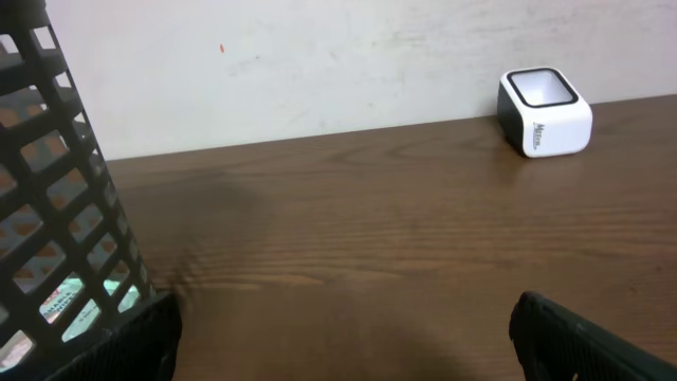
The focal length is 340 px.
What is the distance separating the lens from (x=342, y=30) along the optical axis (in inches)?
20.83

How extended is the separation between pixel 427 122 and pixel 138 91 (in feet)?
1.66

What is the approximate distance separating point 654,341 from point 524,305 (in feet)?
0.79

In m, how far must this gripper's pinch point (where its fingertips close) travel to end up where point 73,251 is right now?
0.17

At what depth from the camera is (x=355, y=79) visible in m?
0.57

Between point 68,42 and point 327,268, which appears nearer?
point 327,268

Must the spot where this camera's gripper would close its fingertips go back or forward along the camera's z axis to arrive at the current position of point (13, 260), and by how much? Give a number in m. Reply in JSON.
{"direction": "forward", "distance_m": 0.058}

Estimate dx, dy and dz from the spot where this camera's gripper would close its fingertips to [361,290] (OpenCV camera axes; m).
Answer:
(0.019, 0.056, 0.216)

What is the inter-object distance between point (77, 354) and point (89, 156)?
0.18 m

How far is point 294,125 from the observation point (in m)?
0.61

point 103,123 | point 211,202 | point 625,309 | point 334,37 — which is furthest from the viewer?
point 103,123

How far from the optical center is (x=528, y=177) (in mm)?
423

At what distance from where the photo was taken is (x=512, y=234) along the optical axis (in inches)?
13.53

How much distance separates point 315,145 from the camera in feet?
1.91

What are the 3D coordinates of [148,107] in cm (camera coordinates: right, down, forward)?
(-34.1, -14.8, 60.5)

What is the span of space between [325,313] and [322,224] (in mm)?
125

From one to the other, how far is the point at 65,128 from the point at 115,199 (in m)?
0.06

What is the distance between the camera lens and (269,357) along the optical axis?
26.8 cm

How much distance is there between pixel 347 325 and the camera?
0.28 meters

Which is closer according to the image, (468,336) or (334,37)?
(468,336)

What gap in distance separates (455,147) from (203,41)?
0.43 meters

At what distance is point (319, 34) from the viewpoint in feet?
1.75

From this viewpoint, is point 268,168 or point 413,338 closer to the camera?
point 413,338

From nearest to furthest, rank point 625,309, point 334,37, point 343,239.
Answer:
point 625,309
point 343,239
point 334,37

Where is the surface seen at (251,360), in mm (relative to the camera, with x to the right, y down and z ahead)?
(-70, 133, 268)

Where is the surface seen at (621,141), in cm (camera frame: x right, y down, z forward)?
(38.1, -6.7, 46.1)

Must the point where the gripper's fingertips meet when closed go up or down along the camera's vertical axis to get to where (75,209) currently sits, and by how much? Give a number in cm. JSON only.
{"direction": "up", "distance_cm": 2.4}
